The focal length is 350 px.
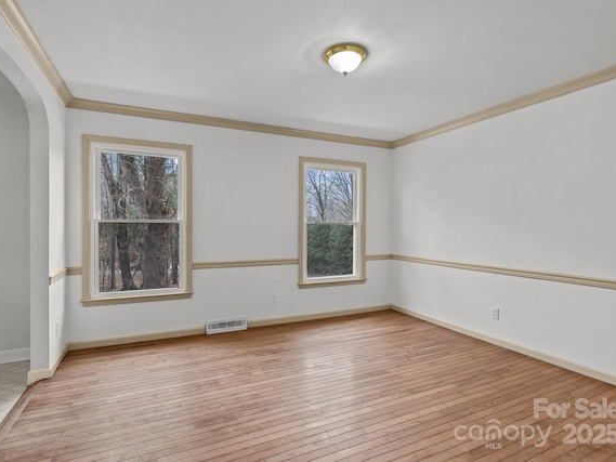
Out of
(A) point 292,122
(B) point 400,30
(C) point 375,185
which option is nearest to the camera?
(B) point 400,30

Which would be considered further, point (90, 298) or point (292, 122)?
point (292, 122)

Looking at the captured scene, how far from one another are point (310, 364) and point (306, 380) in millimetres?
344

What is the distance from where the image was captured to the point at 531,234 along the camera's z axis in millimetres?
3550

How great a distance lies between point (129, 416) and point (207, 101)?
115 inches

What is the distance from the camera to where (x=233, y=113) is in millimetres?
3978

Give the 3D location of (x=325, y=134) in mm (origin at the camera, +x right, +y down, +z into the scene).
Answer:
(238, -1335, 4813)

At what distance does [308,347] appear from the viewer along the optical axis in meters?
3.68

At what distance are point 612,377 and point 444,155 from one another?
9.18ft

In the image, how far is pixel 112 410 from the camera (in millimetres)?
2407

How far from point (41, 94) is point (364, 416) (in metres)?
3.40

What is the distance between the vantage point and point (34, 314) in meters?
2.79

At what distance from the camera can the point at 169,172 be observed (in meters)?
3.99

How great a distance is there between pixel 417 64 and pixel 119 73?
8.23 feet

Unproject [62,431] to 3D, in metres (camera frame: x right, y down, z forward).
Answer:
(-1.56, 1.27, 2.16)

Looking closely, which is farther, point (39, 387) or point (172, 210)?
point (172, 210)

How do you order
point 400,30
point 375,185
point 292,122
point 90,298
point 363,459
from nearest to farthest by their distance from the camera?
point 363,459
point 400,30
point 90,298
point 292,122
point 375,185

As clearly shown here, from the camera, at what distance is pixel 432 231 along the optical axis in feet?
15.5

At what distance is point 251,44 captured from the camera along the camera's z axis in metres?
2.51

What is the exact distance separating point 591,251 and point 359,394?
2.36 m

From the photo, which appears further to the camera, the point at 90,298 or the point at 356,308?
the point at 356,308

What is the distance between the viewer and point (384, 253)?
17.6ft

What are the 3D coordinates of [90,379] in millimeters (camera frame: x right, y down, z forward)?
(-1838, 1252, 2879)
